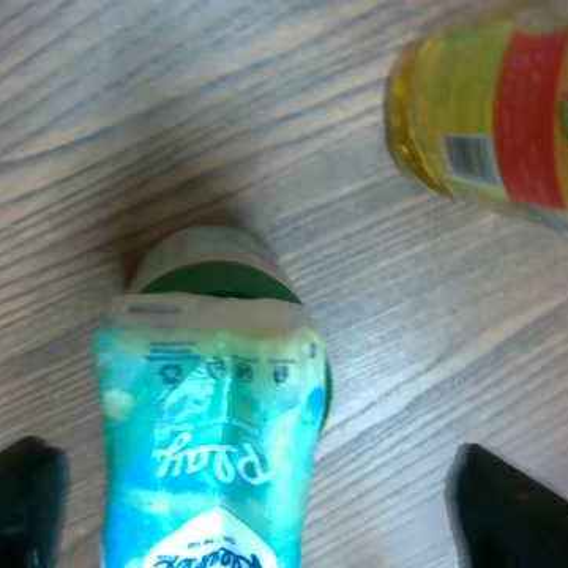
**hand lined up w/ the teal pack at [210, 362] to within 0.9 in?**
yes

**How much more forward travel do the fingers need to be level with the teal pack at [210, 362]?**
2.6 cm

